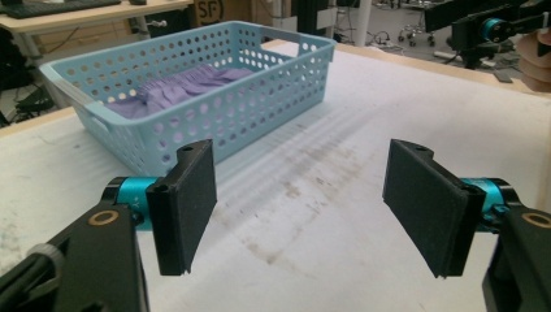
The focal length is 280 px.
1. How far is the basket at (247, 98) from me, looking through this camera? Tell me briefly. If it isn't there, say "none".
Somewhere near 28.9 cm.
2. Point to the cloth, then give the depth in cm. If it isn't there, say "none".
(176, 91), 37.7 cm
